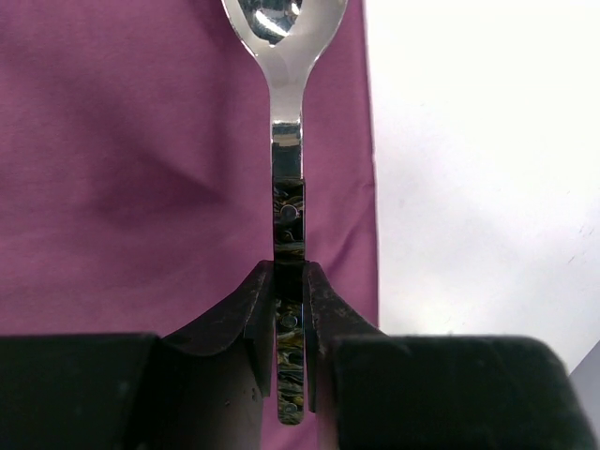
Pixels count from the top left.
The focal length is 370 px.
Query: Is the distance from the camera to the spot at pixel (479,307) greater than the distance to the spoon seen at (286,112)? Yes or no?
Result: yes
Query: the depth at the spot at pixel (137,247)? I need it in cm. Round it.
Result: 16 cm
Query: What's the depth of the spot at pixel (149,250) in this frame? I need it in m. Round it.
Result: 0.16 m
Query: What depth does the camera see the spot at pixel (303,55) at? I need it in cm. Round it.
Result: 12 cm
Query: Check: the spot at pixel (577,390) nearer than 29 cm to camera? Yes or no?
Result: no
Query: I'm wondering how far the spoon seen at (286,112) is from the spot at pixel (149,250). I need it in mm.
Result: 88 mm
